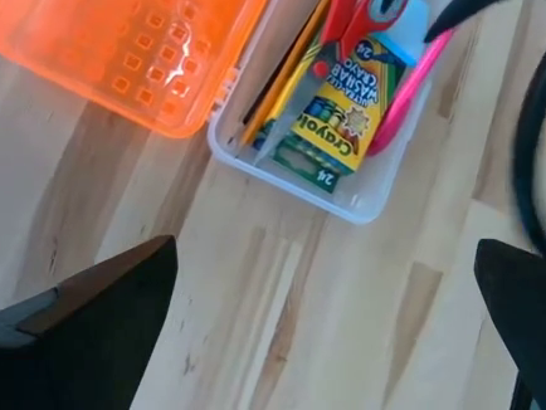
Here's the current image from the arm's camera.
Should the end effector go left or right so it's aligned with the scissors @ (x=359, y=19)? right
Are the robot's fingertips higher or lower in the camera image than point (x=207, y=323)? higher
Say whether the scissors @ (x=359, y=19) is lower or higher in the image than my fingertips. higher
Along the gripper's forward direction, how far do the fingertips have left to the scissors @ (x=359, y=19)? about 8.3 in
